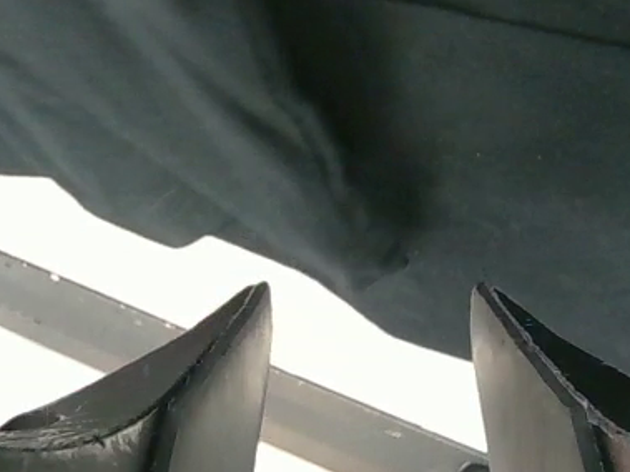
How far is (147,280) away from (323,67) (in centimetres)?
17.9

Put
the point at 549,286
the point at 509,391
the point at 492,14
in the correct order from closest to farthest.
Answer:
the point at 509,391 → the point at 492,14 → the point at 549,286

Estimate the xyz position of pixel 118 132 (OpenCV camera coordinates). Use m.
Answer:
(-0.052, -0.028, 0.178)

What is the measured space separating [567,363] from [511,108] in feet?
0.232

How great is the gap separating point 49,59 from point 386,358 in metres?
0.170

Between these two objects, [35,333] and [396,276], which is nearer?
[396,276]

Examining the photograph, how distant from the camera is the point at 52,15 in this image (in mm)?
156

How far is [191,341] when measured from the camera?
10.8cm

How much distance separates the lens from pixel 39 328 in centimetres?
41.1

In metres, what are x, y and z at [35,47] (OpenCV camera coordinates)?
(-0.068, -0.046, 0.164)

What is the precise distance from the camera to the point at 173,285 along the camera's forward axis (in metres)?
0.298

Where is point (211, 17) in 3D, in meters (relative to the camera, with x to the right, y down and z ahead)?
(-0.020, -0.044, 0.131)

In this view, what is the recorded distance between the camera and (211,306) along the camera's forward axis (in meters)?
0.300

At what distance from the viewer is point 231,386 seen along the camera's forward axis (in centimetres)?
10.6

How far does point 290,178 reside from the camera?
15.8 centimetres

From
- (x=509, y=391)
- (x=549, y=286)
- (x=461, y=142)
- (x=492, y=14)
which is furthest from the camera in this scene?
(x=549, y=286)

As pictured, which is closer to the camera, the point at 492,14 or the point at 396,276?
the point at 492,14

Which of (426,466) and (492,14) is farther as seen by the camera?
(426,466)

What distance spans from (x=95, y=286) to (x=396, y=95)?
22.9 centimetres

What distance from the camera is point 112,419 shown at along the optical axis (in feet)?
0.252

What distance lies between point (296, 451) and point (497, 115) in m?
0.307

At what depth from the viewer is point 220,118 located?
0.493ft

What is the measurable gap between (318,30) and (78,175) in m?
0.107
